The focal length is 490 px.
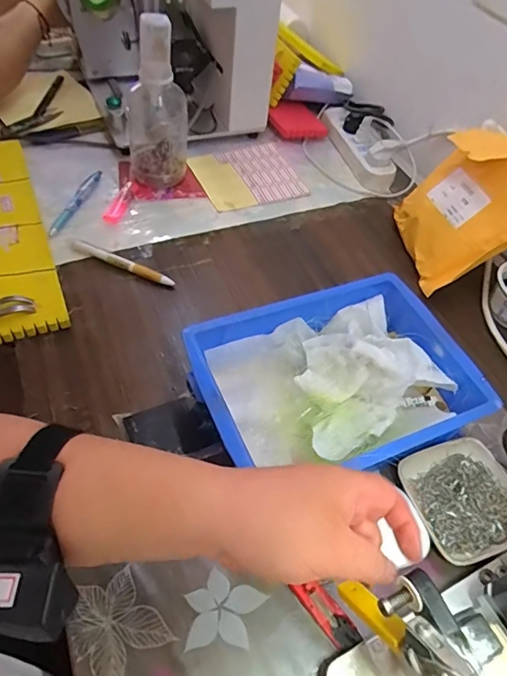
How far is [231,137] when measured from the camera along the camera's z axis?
791 mm

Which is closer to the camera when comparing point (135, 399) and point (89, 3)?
point (135, 399)

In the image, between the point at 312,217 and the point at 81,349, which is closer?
the point at 81,349

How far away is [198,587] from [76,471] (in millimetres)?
169

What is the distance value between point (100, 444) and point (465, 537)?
1.015 feet

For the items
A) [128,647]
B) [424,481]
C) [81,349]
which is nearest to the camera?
[128,647]

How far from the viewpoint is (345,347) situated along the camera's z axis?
46.8 cm

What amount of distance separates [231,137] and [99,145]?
0.21 meters

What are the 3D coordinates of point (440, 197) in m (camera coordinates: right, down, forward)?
(0.236, -0.178, 0.615)

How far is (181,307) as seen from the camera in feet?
1.84

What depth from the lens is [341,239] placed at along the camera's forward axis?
67.3 centimetres

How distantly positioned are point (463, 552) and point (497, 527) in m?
0.04

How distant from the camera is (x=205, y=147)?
772 millimetres

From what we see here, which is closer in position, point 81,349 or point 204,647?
point 204,647

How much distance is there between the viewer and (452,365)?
0.46m

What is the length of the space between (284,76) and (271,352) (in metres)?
0.55

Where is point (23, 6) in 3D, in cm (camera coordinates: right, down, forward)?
(-34.7, -50.1, 73.7)

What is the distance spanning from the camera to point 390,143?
0.73 meters

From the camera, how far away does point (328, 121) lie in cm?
82.7

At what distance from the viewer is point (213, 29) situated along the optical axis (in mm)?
713

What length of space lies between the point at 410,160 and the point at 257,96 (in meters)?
0.26

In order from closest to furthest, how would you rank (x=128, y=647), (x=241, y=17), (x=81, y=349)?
(x=128, y=647)
(x=81, y=349)
(x=241, y=17)

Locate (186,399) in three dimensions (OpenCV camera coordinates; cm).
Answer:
(-6.6, 6.1, 48.1)
